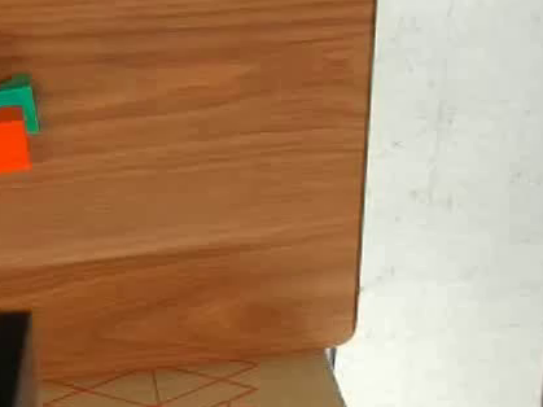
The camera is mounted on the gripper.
**I want to know how far the spot at pixel (150, 127) is from the spot at pixel (430, 309). Report lengths in m.**
1.16 m

**What is the distance between the camera and the spot at pixel (14, 237)? Report lengths in m.**
0.59 m

**What's the distance to the spot at pixel (430, 309) from the camera position? Report lengths in m.**
1.66 m

